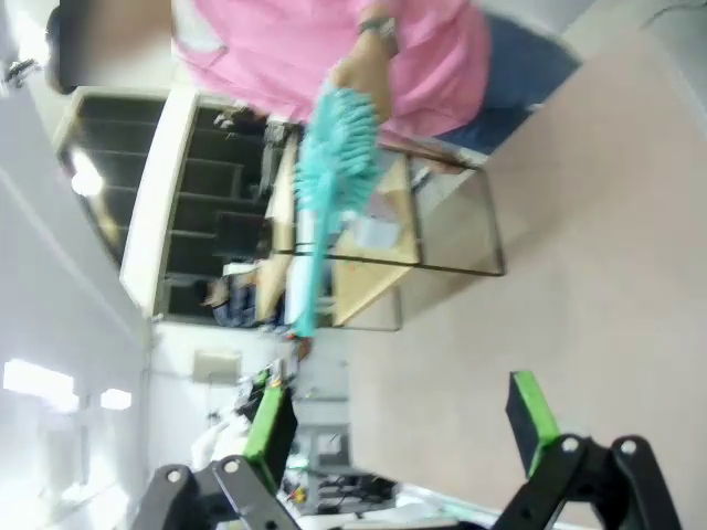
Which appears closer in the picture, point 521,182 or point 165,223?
point 521,182

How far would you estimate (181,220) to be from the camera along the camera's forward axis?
5949 mm

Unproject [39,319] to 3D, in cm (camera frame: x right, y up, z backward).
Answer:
(-199.4, -28.8, -207.0)

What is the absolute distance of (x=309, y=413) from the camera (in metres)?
3.223

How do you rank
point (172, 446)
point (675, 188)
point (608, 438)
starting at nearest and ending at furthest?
point (675, 188), point (608, 438), point (172, 446)

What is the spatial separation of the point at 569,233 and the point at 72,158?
6.762 meters

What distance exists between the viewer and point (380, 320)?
105.2 centimetres

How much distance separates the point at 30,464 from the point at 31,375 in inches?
22.80

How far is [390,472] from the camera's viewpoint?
90.9 cm

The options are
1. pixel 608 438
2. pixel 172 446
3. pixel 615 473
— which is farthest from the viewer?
pixel 172 446

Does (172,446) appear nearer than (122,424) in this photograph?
No

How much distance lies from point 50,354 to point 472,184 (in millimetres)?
2856

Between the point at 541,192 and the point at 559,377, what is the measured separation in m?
0.262

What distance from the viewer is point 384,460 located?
0.947 metres

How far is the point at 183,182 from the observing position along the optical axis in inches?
239.22

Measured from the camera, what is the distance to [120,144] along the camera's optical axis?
556.2 cm

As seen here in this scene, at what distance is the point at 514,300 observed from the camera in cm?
57.2

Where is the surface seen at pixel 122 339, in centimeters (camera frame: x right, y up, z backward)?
(-253.9, -72.8, -405.0)

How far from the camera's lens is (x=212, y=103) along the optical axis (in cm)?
651.1

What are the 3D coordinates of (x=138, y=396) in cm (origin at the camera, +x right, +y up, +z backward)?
(-279.7, -164.3, -477.7)

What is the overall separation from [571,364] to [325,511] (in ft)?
7.178

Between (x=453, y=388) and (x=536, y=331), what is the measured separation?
0.768 feet

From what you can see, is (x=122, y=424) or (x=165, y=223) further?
(x=165, y=223)
